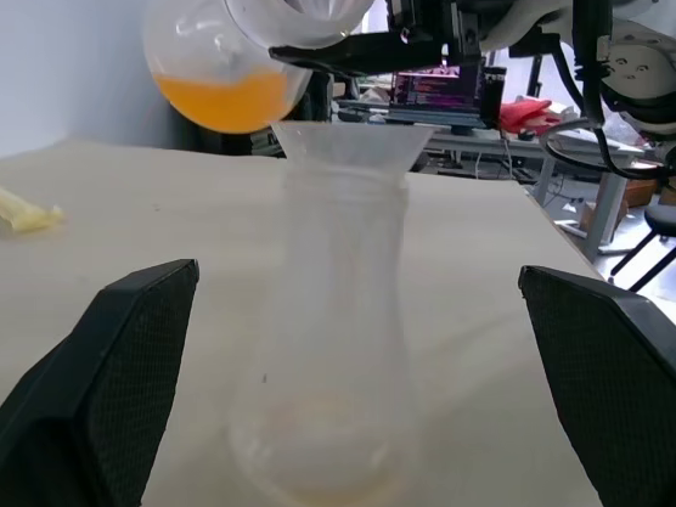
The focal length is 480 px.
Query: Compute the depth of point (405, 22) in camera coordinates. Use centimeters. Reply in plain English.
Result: About 20.5cm.
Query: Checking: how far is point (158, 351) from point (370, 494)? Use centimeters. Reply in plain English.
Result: 15.0cm
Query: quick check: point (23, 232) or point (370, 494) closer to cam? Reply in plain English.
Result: The closer one is point (370, 494).
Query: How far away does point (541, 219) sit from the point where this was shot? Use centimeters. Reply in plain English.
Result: Somewhere near 58.0cm.
